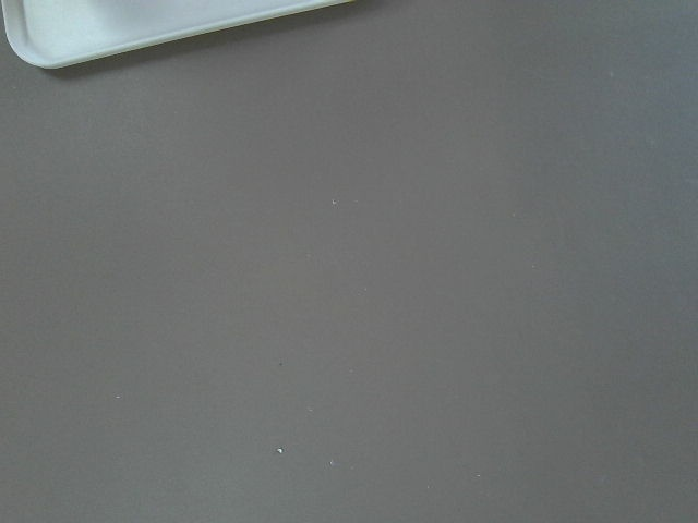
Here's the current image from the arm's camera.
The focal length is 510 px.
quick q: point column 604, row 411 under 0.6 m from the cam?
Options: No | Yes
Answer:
Yes
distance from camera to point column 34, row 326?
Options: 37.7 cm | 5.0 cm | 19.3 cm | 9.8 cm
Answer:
37.7 cm
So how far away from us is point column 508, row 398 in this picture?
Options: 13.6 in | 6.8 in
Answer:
13.6 in
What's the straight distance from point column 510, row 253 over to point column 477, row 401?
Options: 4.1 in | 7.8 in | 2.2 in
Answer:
4.1 in
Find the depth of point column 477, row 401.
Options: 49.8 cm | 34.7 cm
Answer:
34.7 cm
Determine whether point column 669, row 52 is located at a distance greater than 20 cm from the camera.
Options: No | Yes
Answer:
Yes
